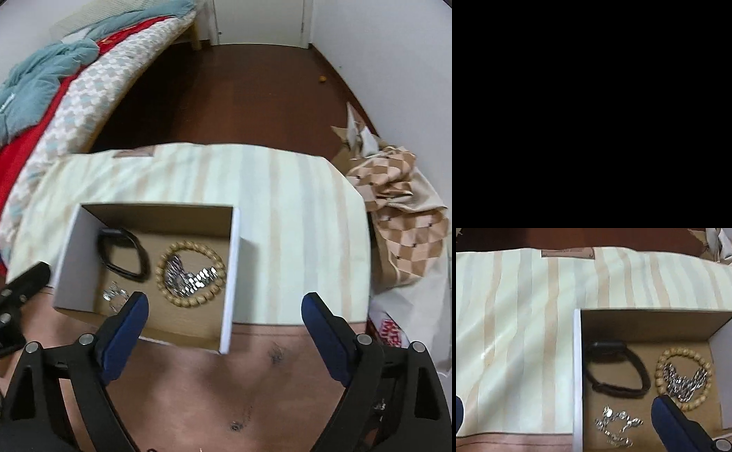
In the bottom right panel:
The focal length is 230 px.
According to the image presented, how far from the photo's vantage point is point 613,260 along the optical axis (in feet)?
0.993

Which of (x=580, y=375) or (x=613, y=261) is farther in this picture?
(x=613, y=261)

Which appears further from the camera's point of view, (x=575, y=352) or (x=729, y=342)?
(x=729, y=342)

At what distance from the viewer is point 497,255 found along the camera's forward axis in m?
0.294

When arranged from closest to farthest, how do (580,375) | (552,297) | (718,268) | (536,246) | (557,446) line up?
(580,375) < (557,446) < (552,297) < (718,268) < (536,246)

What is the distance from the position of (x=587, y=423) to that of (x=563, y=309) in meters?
0.126

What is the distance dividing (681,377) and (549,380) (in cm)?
14.7

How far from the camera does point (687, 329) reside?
23.8cm

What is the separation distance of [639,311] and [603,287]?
0.093 m

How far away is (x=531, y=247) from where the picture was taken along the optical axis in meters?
0.892

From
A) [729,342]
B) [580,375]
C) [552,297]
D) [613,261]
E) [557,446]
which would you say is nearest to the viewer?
[580,375]

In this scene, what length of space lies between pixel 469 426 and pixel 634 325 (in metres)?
0.186

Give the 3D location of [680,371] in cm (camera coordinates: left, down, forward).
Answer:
(-10.1, 3.6, 25.1)

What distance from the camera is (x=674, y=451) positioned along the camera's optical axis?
87 millimetres

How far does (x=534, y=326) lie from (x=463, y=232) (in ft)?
3.277

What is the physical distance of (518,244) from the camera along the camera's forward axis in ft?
2.928

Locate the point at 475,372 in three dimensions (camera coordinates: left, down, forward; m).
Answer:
(0.124, 0.036, 0.218)

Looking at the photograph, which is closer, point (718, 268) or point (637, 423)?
point (637, 423)

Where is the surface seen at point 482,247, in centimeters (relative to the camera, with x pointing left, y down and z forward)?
(48.1, -41.2, 86.7)

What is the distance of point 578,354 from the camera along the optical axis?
174 mm

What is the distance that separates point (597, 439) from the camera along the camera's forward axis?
213mm

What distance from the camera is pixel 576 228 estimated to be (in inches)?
38.12

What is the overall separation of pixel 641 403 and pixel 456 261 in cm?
31.4
